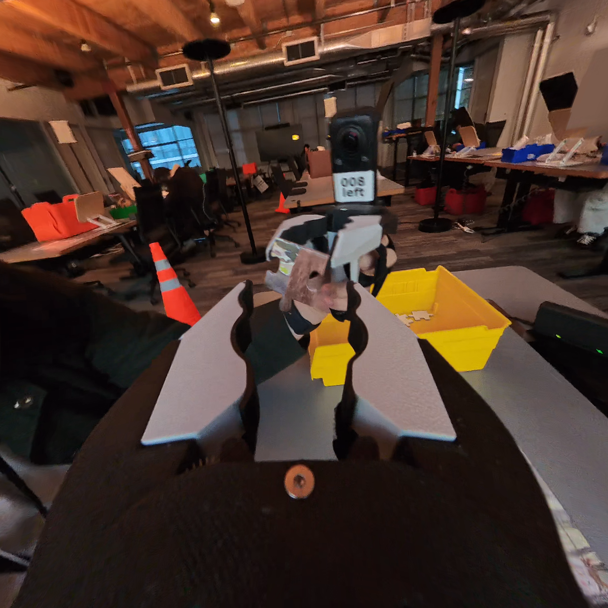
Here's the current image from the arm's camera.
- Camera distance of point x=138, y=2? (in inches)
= 134.5
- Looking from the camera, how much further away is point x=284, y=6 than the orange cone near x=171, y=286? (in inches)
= 121.2
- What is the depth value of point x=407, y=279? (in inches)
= 21.6
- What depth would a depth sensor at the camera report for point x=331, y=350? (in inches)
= 15.1
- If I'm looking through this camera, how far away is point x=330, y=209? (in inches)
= 9.6
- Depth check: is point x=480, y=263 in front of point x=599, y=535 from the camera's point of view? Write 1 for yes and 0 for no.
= 0
